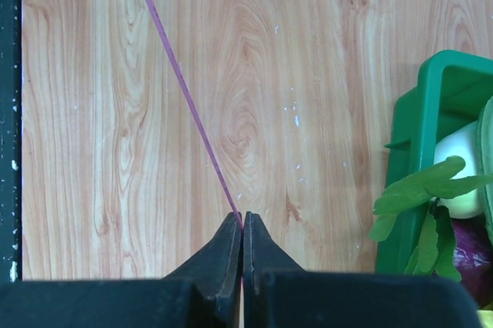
lateral delta fingertips to the green vegetable tray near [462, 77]
A: left: 0.167m
B: right: 0.167m
B
how much further forward from the fingertips to the green vegetable tray
A: 0.133m
B: 0.210m
A
